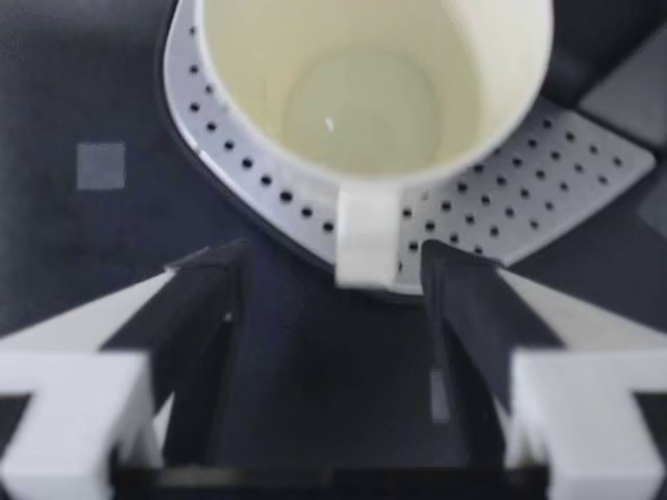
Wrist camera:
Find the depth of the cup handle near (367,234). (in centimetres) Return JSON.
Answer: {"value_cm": 15.3}
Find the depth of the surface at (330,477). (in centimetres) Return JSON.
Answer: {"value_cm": 6.2}
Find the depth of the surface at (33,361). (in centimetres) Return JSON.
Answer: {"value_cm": 6.8}
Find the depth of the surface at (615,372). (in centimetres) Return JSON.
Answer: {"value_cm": 6.6}
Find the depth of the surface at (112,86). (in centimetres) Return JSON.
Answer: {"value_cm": 26.6}
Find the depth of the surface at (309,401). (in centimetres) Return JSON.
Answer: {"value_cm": 25.7}
